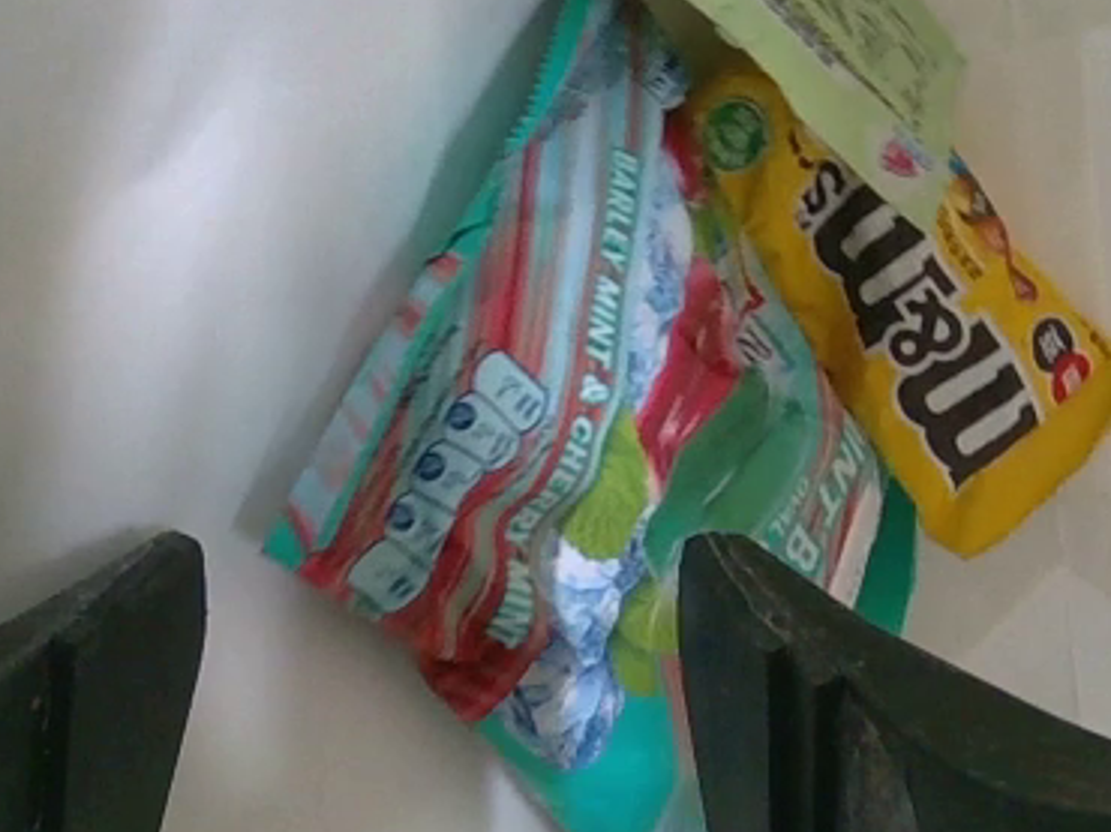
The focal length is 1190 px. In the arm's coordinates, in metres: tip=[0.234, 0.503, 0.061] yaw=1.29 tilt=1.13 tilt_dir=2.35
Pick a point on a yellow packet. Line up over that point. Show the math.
Yellow packet: pixel (926, 334)
Spot straight below the gripper: (311, 542)
Offset right in the picture ~ 0.125 m
Offset up in the picture ~ 0.037 m
Picture right, in the arm's axes = (cos(yaw), sin(yaw)) = (cos(1.29), sin(1.29)) = (0.277, 0.961)
Picture up, in the arm's axes = (-sin(yaw), cos(yaw)) = (-0.961, 0.277)
Move = offset right * picture right + offset up * picture up = 0.125 * (0.277, 0.961) + 0.037 * (-0.961, 0.277) = (-0.001, 0.130) m
New position = tip + move = (0.234, 0.503) + (-0.001, 0.130) = (0.233, 0.633) m
Length of the move = sqrt((-0.001)**2 + 0.130**2) = 0.130 m
Lined up already (within 0.02 m)? 0.130 >= 0.02, so no
